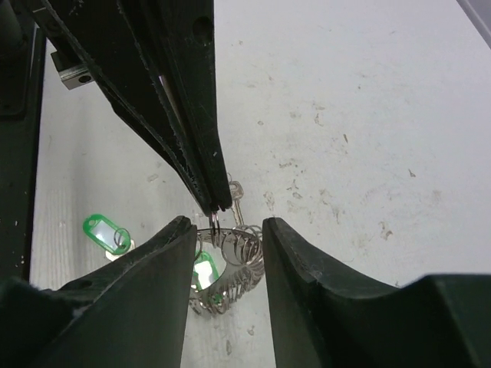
Where would the green-tagged key at [111, 237] land, top or bottom, once the image is given a quarter-turn counterclockwise?
Bottom.

Looking at the front of a transparency of this image, is the bare silver key at [240, 191] on the right or left of the green-tagged key at [111, 237]?
Right.

